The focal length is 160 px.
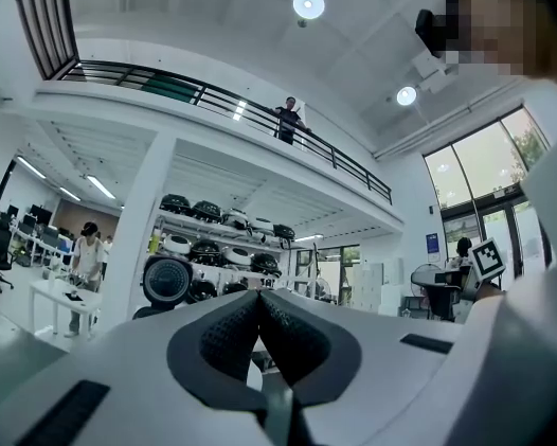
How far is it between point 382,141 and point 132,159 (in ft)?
22.260

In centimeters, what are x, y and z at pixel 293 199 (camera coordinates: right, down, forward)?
(32.0, -47.6, 328.8)

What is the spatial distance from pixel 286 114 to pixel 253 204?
1.912 meters

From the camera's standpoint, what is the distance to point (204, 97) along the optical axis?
184.7 cm

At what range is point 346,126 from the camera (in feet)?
12.843

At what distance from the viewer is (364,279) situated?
4389 mm

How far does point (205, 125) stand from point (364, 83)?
4258 mm

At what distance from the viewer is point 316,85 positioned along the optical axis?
321.8cm

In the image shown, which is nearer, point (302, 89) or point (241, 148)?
point (241, 148)

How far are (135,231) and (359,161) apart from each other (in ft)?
16.624

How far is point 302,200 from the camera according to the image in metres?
3.325

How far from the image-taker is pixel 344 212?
12.150 feet

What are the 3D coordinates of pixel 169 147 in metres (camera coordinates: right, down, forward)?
(-1.079, -0.764, 1.297)

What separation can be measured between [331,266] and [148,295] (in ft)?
19.974

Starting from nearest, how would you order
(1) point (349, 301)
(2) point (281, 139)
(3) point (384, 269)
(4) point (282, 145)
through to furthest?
(4) point (282, 145)
(2) point (281, 139)
(3) point (384, 269)
(1) point (349, 301)

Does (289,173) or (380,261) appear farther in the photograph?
(380,261)

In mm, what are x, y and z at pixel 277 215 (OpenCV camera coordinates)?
(-10, -196, 4256)

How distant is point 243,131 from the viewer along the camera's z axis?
1.687 metres

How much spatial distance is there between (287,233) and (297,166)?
3.085 ft

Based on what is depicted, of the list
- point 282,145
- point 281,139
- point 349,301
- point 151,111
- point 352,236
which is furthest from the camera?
point 352,236

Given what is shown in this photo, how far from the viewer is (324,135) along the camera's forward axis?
3567 millimetres

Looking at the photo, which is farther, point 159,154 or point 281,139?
point 281,139

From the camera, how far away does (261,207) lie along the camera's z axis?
374.1cm
